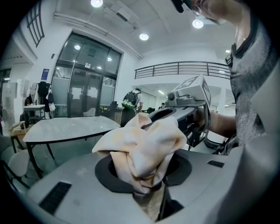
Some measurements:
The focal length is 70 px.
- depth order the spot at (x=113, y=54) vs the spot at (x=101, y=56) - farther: the spot at (x=113, y=54)
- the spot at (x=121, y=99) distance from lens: 4.23 metres
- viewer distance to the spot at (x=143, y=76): 4.18 metres
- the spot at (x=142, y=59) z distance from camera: 4.18 metres
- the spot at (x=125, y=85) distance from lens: 4.29 metres
